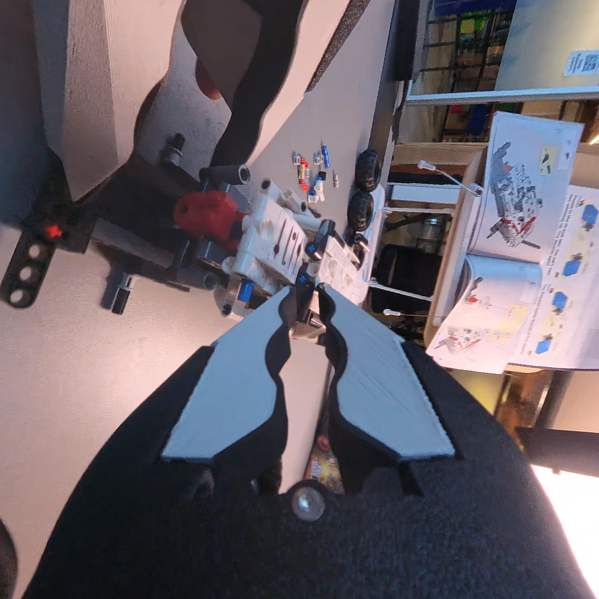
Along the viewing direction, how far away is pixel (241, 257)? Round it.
4 inches.
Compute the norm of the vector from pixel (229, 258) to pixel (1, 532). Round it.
5 inches.
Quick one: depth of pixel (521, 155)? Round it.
16 inches.
